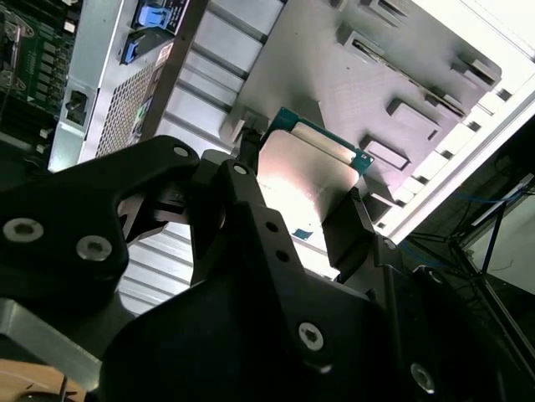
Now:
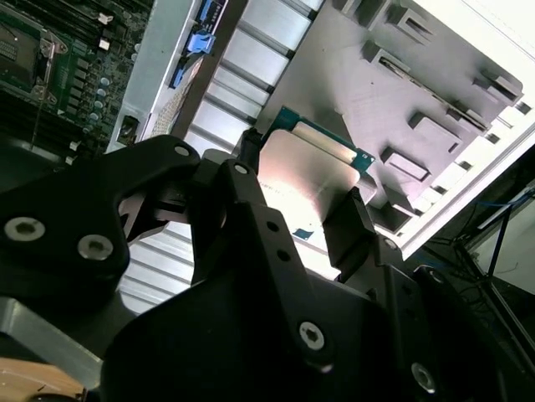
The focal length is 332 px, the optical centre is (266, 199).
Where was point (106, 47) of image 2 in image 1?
[71, 29]
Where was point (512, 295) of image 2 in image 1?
[508, 293]
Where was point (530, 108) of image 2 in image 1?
[510, 95]
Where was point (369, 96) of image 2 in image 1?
[345, 82]
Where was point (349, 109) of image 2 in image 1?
[326, 95]
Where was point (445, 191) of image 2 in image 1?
[427, 181]
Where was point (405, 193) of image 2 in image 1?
[386, 183]
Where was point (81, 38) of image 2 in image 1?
[46, 21]
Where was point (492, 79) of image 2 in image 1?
[469, 63]
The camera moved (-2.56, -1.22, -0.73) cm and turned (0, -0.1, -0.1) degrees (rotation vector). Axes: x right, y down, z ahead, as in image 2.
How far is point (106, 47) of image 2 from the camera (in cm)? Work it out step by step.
Same point in image 1: (71, 29)
Lens distortion: small
With the camera's turn undone = (71, 29) rotated by (0, 0.1, 0.1) degrees = (72, 29)
Disparity in x = 72 - 106 = -34 px
Pixels from centre = 72 - 266 = -194 px
Depth = (focal length * move right - pixels from centre * move ahead) / disparity = (332 * (-2.56) - (-194) * (-0.73)) / (-34) = (-849.92 - 141.62) / (-34) = -991.54 / (-34) = 29.2 cm
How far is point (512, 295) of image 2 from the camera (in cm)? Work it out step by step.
Same point in image 1: (508, 293)
Lens distortion: small
With the camera's turn undone = (508, 293) rotated by (0, 0.1, 0.1) degrees = (509, 294)
Disparity in x = 509 - 512 = -3 px, too small to triangulate
Estimated depth ≈ 161.3 cm
